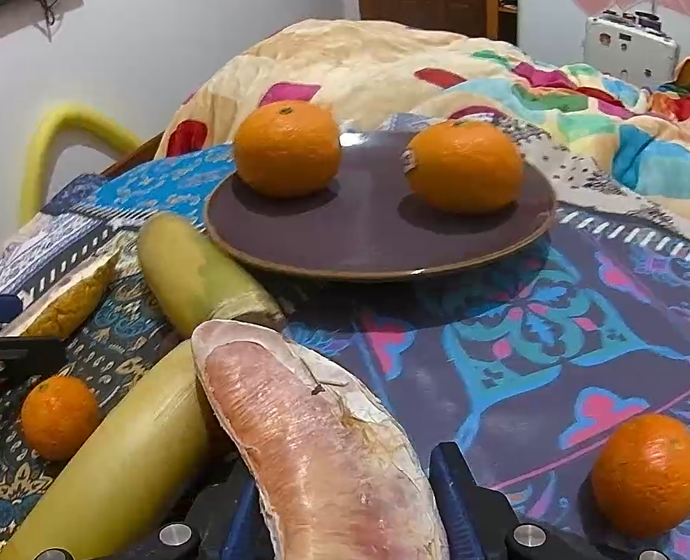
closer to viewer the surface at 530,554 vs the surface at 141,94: The surface at 530,554
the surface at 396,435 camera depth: 10.2 cm
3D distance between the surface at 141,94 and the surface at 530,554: 162.1 cm
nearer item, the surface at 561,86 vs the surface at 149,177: The surface at 149,177
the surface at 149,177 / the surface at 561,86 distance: 77.7 cm
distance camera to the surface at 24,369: 14.9 cm
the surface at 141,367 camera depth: 16.7 cm
